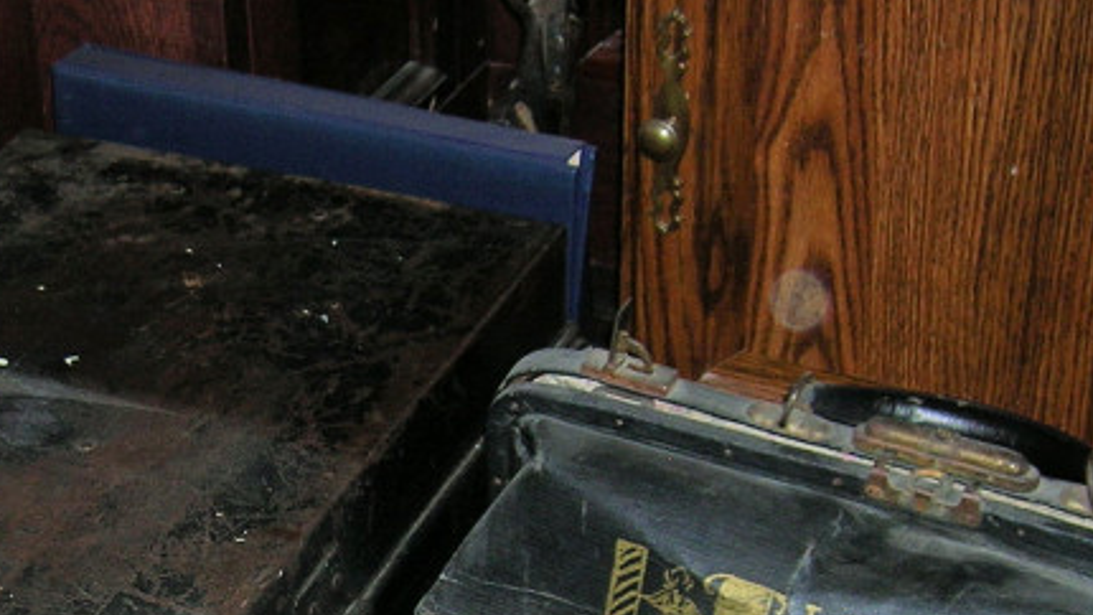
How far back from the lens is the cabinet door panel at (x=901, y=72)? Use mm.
1798 millimeters.
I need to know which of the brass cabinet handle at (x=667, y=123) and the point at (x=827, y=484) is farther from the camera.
The brass cabinet handle at (x=667, y=123).
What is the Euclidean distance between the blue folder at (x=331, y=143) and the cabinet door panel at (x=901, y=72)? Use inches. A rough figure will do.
12 inches.
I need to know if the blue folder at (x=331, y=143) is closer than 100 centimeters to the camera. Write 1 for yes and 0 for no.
0
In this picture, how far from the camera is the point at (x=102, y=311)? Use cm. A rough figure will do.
173 centimeters.
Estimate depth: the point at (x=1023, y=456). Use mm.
1567 millimeters.
